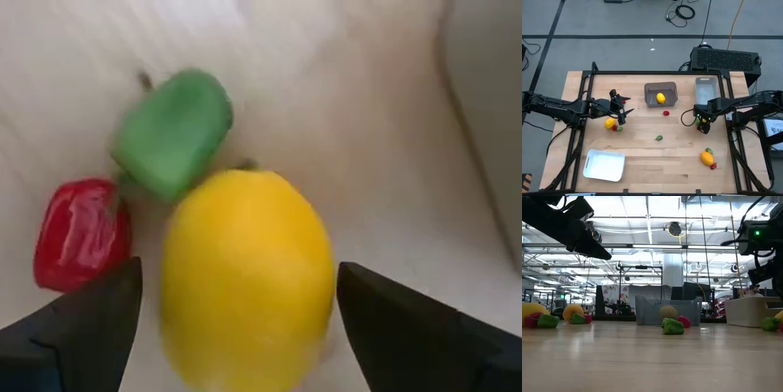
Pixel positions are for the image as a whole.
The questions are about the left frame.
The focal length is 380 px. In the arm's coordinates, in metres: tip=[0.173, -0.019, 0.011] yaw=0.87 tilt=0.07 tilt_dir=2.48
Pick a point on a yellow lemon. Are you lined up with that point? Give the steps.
Yellow lemon: pixel (244, 283)
Going straight down, the gripper lands at: (245, 275)
Gap right in the picture: about -0.002 m
Gap up in the picture: about 0.009 m, ignoring height (the point only appears below the landing spot because of the viewpoint)
Picture right, in the arm's axes = (cos(yaw), sin(yaw)) = (cos(0.87), sin(0.87)) = (0.645, 0.764)
Picture up, in the arm's axes = (-sin(yaw), cos(yaw)) = (-0.764, 0.645)
Move = gap right * picture right + gap up * picture up = -0.002 * (0.645, 0.764) + 0.009 * (-0.764, 0.645) = (-0.008, 0.004) m
New position = tip + move = (0.173, -0.019) + (-0.008, 0.004) = (0.165, -0.015) m
Distance to move = sqrt((-0.008)^2 + 0.004^2) = 0.009 m
Lined up (within 0.02 m)? 0.009 < 0.02, so yes
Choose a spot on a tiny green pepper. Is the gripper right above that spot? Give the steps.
Tiny green pepper: pixel (174, 133)
Going straight down, the gripper lands at: (245, 275)
Gap right in the picture: about -0.019 m
Gap up in the picture: about 0.040 m
Picture right, in the arm's axes = (cos(yaw), sin(yaw)) = (cos(0.87), sin(0.87)) = (0.645, 0.764)
Picture up, in the arm's axes = (-sin(yaw), cos(yaw)) = (-0.764, 0.645)
Move = gap right * picture right + gap up * picture up = -0.019 * (0.645, 0.764) + 0.040 * (-0.764, 0.645) = (-0.043, 0.011) m
New position = tip + move = (0.173, -0.019) + (-0.043, 0.011) = (0.130, -0.008) m
Distance to move = sqrt((-0.043)^2 + 0.011^2) = 0.044 m
Lined up (within 0.02 m)? 0.044 >= 0.02, so no
